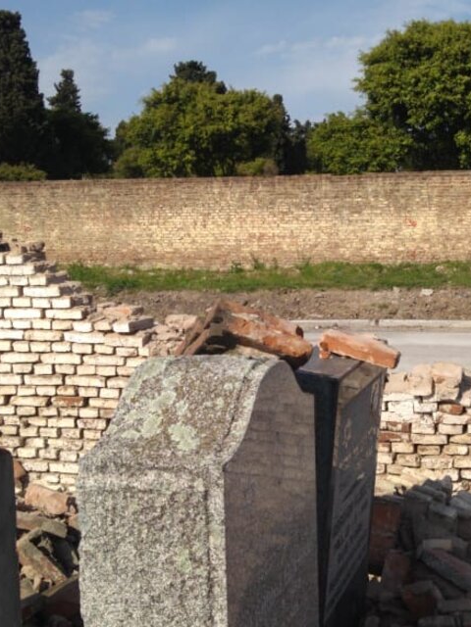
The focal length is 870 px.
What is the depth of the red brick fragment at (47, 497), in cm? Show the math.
Endpoints: (24, 492), (69, 509)
Real size ~ 32.3 cm
Size in pixels = sqrt((69 - 24)**2 + (509 - 492)**2) = 48 px
Depth = focal length * real size / size in pixels = 870 * 32.3 / 48 = 585.4 cm
